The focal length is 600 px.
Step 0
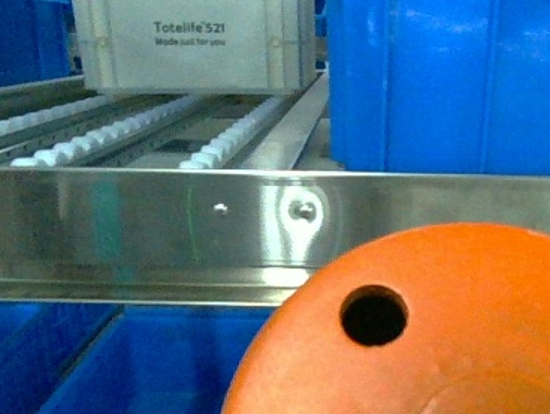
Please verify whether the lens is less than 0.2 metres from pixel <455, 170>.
nope
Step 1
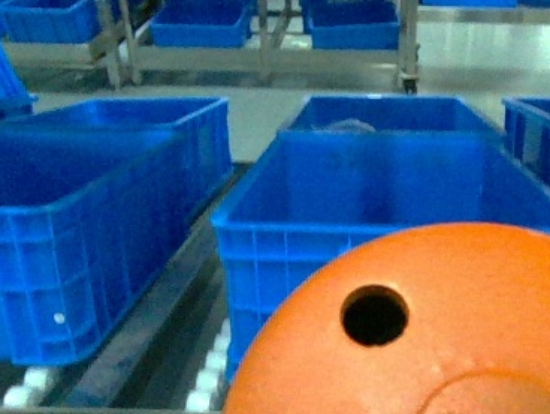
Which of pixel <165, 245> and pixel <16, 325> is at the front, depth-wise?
pixel <16, 325>
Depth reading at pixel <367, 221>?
about 0.909 metres
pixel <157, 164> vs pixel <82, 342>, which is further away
pixel <157, 164>
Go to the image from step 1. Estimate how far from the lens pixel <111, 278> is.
about 0.685 metres
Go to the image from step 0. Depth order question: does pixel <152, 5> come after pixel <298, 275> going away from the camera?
yep
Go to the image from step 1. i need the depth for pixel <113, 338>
about 0.623 metres
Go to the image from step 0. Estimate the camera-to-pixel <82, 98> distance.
about 1.143 metres
